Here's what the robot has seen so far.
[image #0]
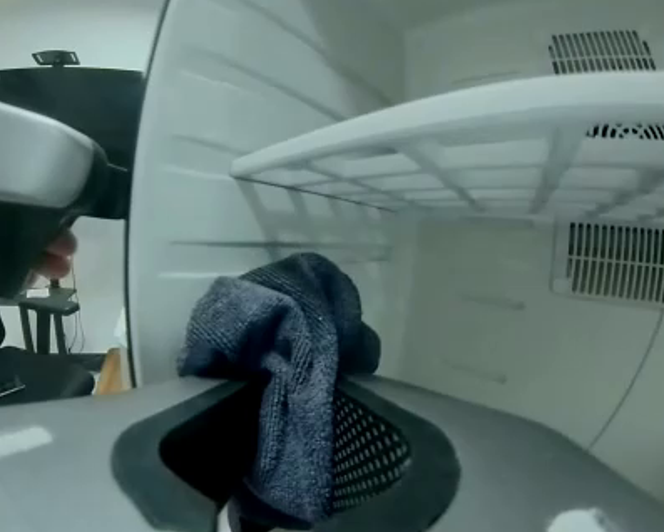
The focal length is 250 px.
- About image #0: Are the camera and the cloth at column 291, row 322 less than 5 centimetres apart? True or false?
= False.
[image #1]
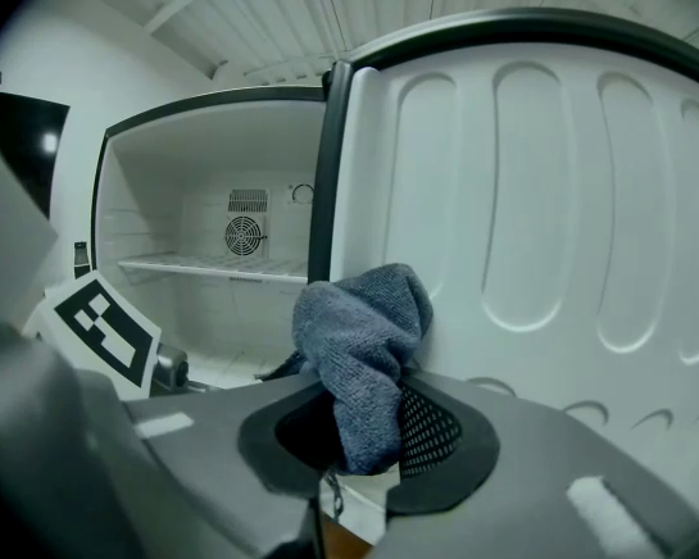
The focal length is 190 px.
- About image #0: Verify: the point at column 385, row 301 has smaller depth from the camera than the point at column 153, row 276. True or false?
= False.
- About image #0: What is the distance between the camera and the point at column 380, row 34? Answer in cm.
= 16.7
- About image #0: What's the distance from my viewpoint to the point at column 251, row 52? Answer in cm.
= 9.0
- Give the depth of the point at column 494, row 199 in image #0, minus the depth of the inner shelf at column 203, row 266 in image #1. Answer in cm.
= -12.1
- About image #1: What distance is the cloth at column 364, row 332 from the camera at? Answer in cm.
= 8.4
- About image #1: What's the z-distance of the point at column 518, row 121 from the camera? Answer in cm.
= 5.7
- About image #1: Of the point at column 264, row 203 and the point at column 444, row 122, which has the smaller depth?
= point at column 444, row 122
